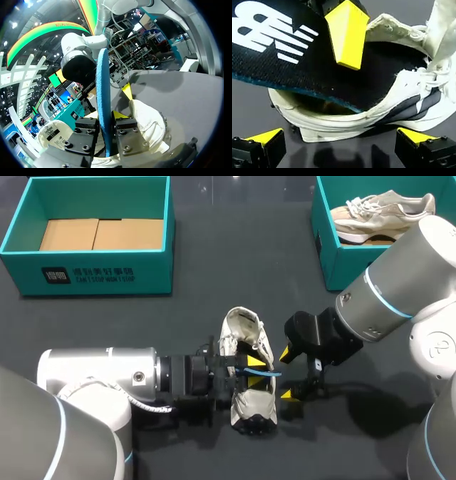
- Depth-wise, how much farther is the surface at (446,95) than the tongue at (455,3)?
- about 5.3 cm
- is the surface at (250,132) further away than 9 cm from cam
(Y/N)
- Y
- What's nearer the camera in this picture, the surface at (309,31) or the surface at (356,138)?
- the surface at (309,31)
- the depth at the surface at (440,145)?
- about 6.7 cm
